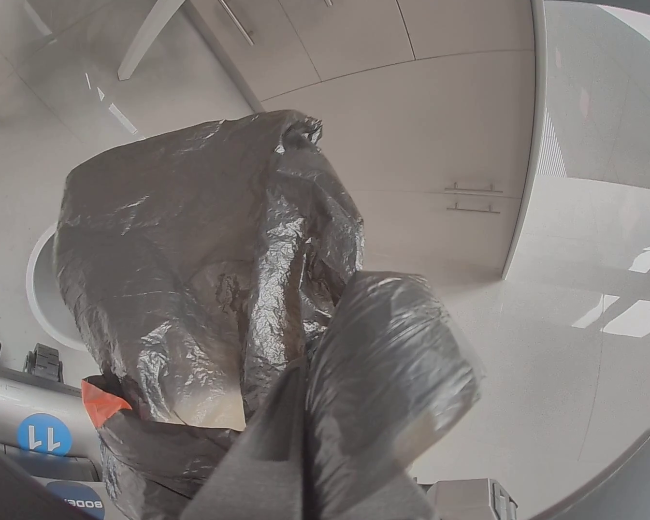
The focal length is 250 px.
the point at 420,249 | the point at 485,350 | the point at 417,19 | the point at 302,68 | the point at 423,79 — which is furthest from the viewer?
the point at 420,249

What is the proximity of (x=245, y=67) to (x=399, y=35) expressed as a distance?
40.2 centimetres

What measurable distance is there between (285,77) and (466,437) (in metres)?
1.152

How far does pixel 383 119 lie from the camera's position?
20.66 inches

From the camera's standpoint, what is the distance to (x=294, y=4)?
0.337 meters

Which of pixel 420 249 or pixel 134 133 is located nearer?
pixel 134 133

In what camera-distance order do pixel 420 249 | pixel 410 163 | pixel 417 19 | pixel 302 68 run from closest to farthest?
pixel 417 19, pixel 302 68, pixel 410 163, pixel 420 249

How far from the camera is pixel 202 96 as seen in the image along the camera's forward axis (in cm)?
57.0

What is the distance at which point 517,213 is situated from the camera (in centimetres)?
58.2

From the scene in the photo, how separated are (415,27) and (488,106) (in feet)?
0.679

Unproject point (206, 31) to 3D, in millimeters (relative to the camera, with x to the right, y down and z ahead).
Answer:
(-332, -646, 485)

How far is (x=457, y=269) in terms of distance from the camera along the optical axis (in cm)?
94.2

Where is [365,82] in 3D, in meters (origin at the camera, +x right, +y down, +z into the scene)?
(0.094, -0.378, 0.457)

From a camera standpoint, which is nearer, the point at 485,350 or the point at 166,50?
the point at 166,50

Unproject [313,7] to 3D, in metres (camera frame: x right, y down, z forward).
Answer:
(-0.012, -0.479, 0.335)

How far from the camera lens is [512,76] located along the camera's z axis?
312 millimetres

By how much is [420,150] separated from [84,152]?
0.794 meters

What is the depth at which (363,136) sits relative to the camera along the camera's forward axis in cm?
59.6

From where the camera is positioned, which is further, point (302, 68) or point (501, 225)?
point (501, 225)

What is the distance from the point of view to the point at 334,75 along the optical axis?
46.7 cm

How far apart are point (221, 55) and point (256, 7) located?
0.865 ft

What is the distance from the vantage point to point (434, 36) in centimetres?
31.4

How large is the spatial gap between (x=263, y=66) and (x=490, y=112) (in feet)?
1.755
